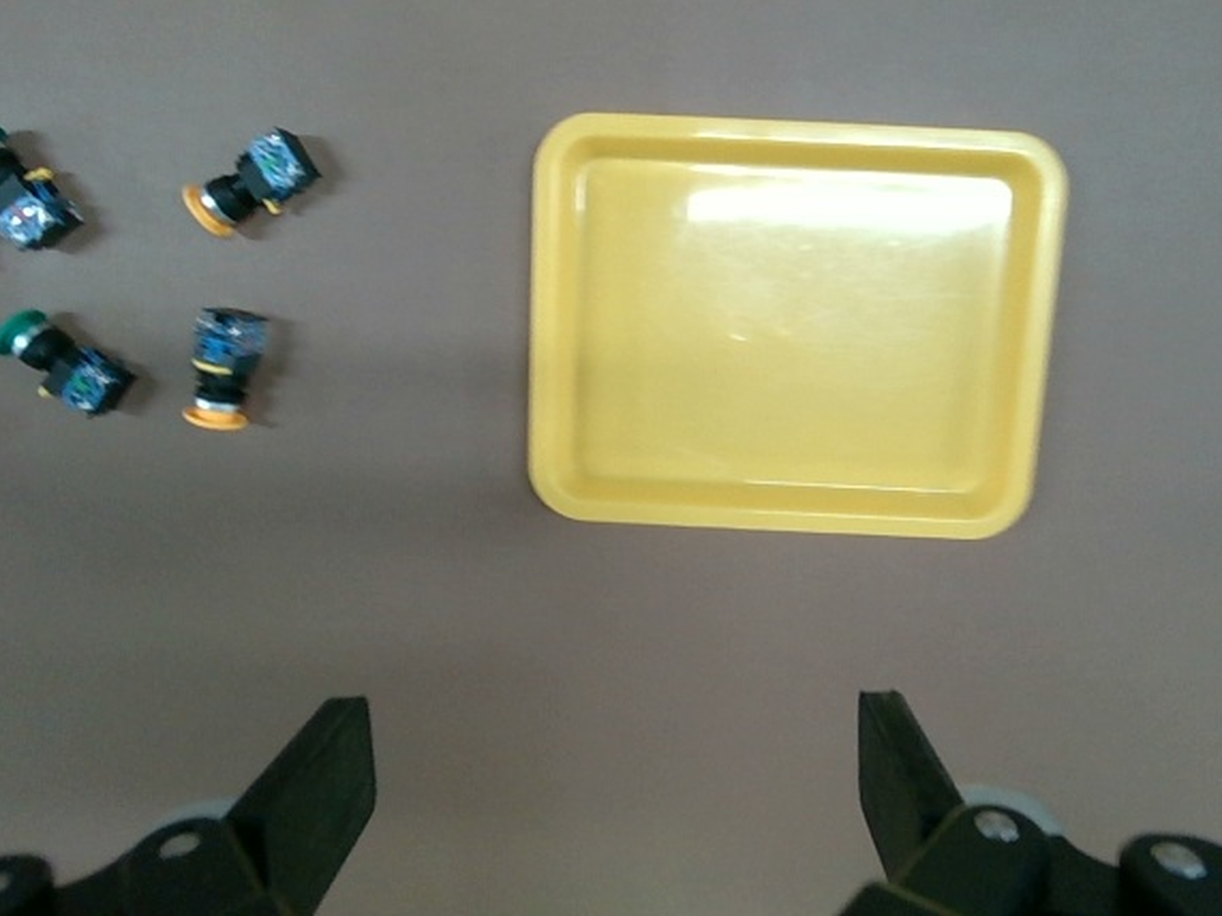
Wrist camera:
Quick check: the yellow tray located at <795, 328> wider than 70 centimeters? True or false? False
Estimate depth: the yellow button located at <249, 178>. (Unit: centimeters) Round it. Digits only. 53
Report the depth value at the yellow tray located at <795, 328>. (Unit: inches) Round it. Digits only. 22
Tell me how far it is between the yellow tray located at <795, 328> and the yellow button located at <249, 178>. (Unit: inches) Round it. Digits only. 14
